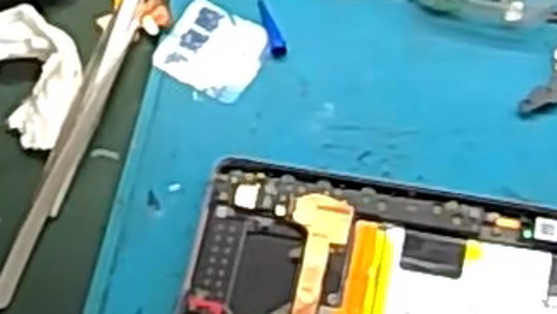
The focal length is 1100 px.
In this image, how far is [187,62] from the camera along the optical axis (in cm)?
45.4

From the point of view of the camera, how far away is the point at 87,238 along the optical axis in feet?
1.395

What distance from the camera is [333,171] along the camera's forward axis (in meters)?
0.425

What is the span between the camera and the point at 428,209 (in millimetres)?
414

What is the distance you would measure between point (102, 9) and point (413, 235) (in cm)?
16.2

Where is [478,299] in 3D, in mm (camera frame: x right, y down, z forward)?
(73, 52, 397)

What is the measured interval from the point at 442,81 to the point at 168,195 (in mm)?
117

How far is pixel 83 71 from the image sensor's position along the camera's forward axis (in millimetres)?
451

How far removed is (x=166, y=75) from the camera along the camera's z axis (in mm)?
451

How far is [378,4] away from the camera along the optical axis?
17.98 inches

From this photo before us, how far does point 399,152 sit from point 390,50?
0.045 metres

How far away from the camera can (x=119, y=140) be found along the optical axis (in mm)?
443

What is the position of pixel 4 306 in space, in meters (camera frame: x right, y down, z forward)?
(-0.102, 0.056, 0.415)

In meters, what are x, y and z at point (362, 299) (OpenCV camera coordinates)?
(0.031, 0.052, 0.400)

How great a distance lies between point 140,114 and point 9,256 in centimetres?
7.6

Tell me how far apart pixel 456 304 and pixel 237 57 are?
0.448 feet

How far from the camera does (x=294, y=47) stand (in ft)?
1.486
